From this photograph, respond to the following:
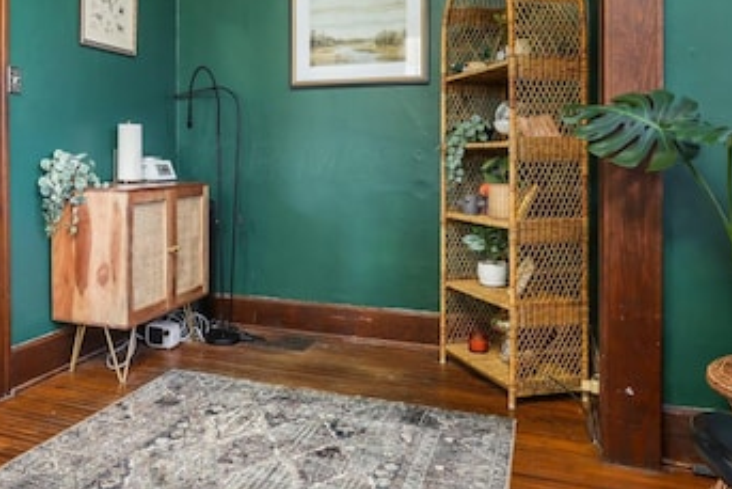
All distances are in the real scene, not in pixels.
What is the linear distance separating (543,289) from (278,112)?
1.72m

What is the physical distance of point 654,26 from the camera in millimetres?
2057

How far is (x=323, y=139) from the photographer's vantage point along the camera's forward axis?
3488 millimetres

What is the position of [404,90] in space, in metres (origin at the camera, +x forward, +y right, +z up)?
(3.34, 0.20, 0.85)

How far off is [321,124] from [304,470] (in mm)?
2010

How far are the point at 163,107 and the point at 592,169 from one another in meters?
2.36

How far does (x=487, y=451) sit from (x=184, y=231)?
177 cm

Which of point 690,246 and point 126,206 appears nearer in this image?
point 690,246

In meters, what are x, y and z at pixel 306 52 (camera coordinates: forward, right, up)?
(3.41, -0.35, 1.12)

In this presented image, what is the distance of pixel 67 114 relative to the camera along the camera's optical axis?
2713mm

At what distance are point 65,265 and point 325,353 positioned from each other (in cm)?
138

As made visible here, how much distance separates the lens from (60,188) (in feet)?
8.48

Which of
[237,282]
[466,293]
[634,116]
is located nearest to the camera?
[634,116]

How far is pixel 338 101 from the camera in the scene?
343 centimetres

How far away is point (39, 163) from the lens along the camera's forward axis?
101 inches

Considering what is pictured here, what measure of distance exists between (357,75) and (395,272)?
1115mm

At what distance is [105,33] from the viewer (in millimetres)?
2901

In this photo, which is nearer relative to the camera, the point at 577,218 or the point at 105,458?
the point at 105,458

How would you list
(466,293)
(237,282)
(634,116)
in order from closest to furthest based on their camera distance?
(634,116)
(466,293)
(237,282)

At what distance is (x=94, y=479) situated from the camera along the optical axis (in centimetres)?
188

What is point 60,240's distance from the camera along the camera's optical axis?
105 inches

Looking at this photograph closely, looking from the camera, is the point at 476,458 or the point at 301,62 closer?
the point at 476,458

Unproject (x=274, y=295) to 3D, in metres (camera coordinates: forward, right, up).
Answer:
(3.67, -0.56, -0.29)
